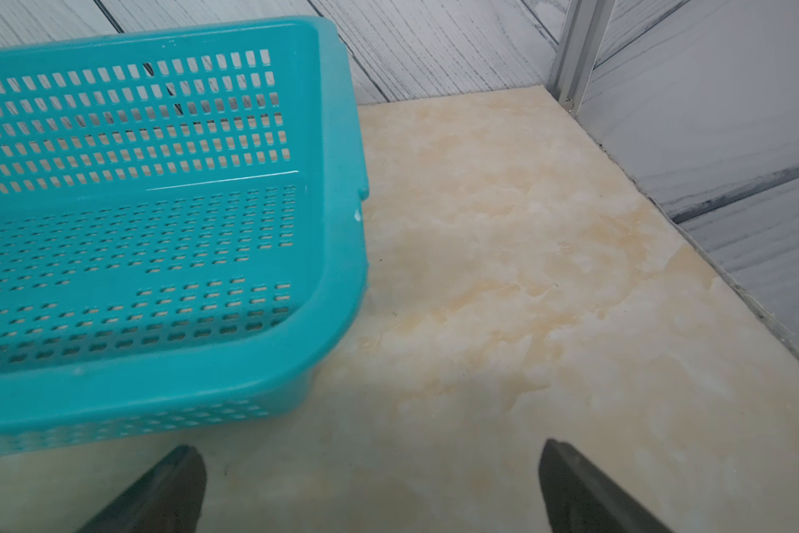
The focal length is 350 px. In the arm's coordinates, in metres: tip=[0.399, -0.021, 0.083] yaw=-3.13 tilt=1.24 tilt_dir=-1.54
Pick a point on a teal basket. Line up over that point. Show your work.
Teal basket: pixel (122, 191)
Where the gripper would land: (385, 510)
Error right in the picture ≈ -0.215 m
Error up in the picture ≈ 0.205 m
Picture right, in the arm's axes = (cos(yaw), sin(yaw)) = (cos(-3.13), sin(-3.13)) = (-1.000, -0.012)
Picture up, in the arm's axes = (-sin(yaw), cos(yaw)) = (0.012, -1.000)
Move = error right × picture right + error up × picture up = -0.215 × (-1.000, -0.012) + 0.205 × (0.012, -1.000) = (0.217, -0.202) m
Goal = tip + move = (0.399, -0.021) + (0.217, -0.202) = (0.616, -0.223) m
Distance to move = √(0.217² + (-0.202)²) = 0.296 m
Lined up before moving (within 0.02 m)? 0.296 ≥ 0.02, so no
